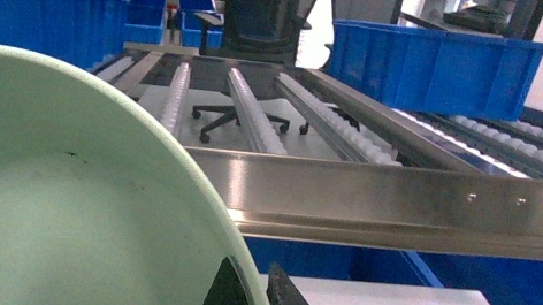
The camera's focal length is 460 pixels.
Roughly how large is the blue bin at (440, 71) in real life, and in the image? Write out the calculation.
True size ≈ 51.0 cm
Edges: (331, 60), (531, 81)
Apparent size = √((531 - 331)² + (81 - 60)²) = 201 px
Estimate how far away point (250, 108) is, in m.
0.894
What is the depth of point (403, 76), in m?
1.013
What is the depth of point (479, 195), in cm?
54.9
